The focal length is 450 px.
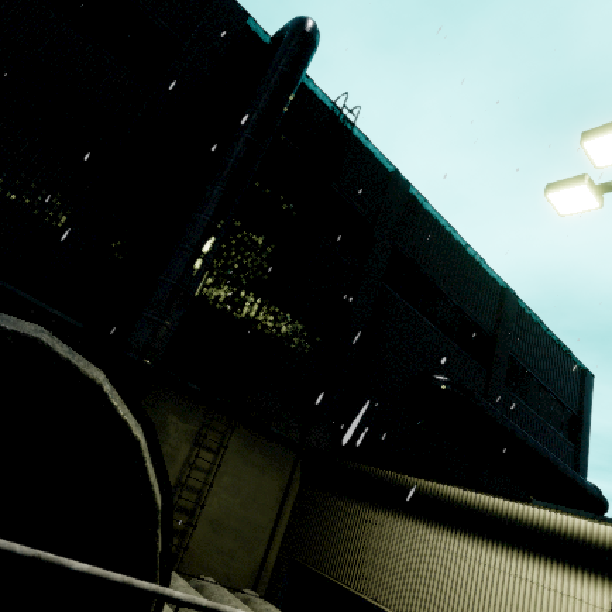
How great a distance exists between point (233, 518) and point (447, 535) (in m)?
4.82

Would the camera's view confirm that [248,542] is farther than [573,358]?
No

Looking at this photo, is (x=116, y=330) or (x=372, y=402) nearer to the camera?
(x=116, y=330)

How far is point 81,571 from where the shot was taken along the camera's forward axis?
1.43 metres

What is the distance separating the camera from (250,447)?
1147cm

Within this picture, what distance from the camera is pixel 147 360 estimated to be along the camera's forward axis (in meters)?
8.30

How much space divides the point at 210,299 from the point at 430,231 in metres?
10.1

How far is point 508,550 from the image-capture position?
8273mm

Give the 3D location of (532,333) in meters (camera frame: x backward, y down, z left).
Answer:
(-22.12, 1.16, -10.10)

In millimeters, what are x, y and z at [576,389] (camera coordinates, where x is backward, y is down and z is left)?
(-24440, 4031, -13082)

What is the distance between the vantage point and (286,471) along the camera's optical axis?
12.2m

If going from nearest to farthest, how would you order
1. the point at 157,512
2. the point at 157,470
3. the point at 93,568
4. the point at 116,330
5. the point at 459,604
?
the point at 93,568 → the point at 157,512 → the point at 157,470 → the point at 459,604 → the point at 116,330

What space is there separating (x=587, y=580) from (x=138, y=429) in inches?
318

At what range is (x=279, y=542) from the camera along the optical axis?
11553 mm

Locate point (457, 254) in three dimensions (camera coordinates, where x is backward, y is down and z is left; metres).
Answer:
(-18.77, -2.11, -5.89)

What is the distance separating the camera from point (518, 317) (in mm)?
21426

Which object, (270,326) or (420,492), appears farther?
(270,326)

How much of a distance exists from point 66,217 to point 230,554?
8559mm

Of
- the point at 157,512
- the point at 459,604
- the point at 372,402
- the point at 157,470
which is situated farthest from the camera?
the point at 372,402

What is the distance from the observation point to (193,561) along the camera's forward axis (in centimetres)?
1021

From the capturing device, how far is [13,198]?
8244 millimetres

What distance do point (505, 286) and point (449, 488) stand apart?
526 inches

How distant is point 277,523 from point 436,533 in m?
4.20
